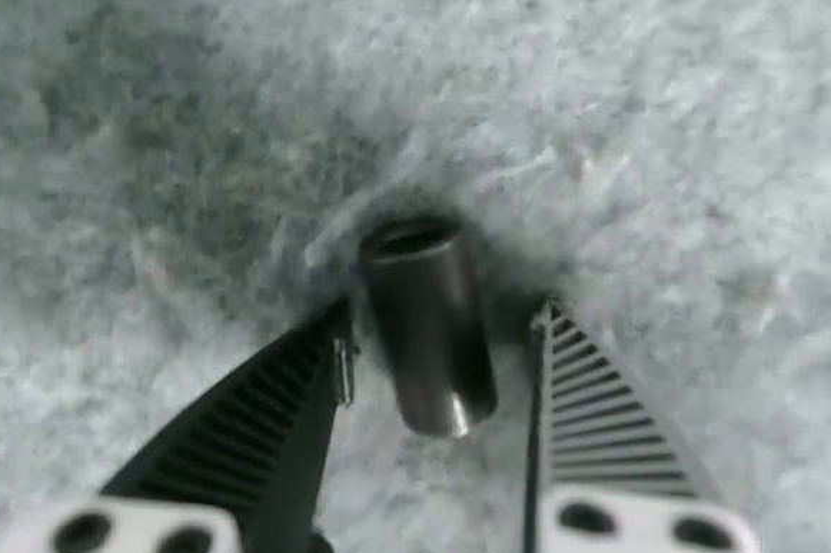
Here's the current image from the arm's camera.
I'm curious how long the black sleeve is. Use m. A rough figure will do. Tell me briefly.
A ruler laid along the black sleeve would read about 0.04m.
